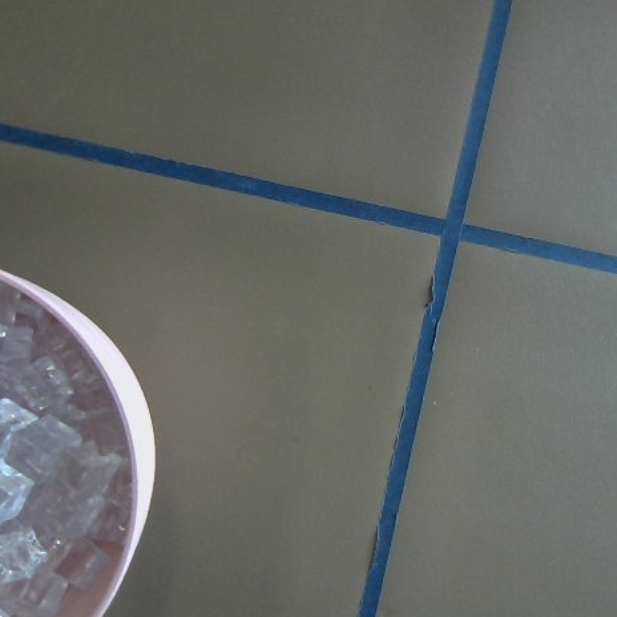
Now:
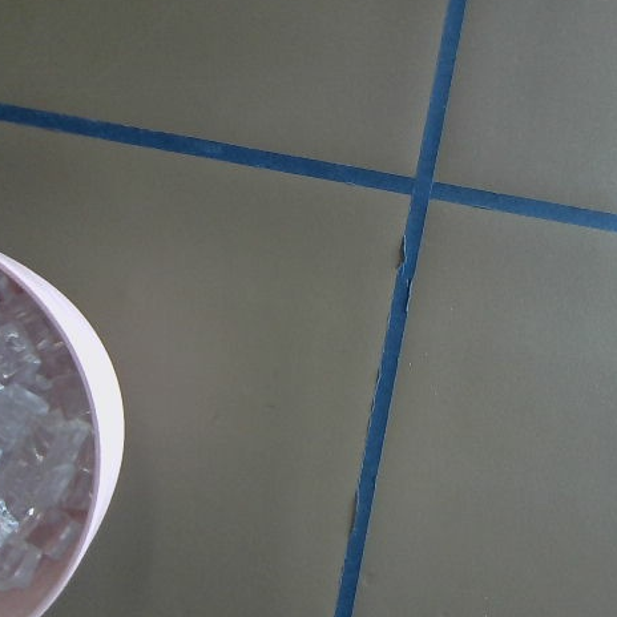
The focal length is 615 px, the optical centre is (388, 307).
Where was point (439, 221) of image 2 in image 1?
[468, 262]
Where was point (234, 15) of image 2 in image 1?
[274, 53]
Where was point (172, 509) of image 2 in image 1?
[194, 539]
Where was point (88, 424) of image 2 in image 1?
[122, 459]
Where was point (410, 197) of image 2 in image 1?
[440, 238]
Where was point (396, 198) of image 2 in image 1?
[427, 239]
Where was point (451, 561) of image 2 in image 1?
[468, 599]
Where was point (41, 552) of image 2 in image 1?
[67, 581]
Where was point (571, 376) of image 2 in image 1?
[592, 420]
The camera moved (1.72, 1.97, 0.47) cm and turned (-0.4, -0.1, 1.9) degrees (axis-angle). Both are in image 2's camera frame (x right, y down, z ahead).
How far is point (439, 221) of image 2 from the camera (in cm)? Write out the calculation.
Match in image 1: (468, 262)
Lens distortion: small
Corrected for the turn = (468, 262) rotated by (0.4, 0.1, -1.9) degrees = (468, 255)
Shift in y = 255 - 221 = 34 px
Pixels from centre = 255 - 307 = -52 px
Depth = (focal length * move down - pixels from centre * move ahead) / shift = (615 * 1.97 - (-52) * 0.47) / 34 = (1211.55 - (-24.44)) / 34 = 1235.99 / 34 = 36.4 cm
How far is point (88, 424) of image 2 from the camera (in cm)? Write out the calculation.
Match in image 1: (122, 459)
Lens distortion: small
Corrected for the turn = (122, 459) rotated by (0.4, 0.1, -1.9) degrees = (129, 463)
Shift in x = 129 - 88 = 41 px
Pixels from centre = 129 - 388 = -259 px
Depth = (focal length * move right - pixels from centre * move ahead) / shift = (615 * 1.72 - (-259) * 0.47) / 41 = (1057.8 - (-121.73)) / 41 = 1179.53 / 41 = 28.8 cm
